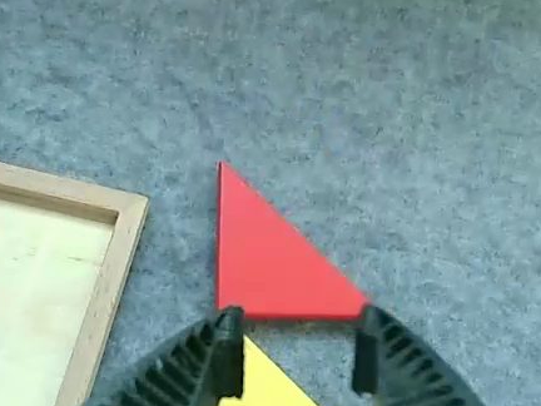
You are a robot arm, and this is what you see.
lens-to-pixel 187,24 distance - 28.4cm
dist pixel 46,360 to pixel 479,9 - 28.0cm
pixel 187,24–pixel 184,237 distance - 11.3cm
estimated 3D distance, pixel 536,30 to pixel 143,353 - 26.8cm
lens-to-pixel 536,30 distance - 31.5cm
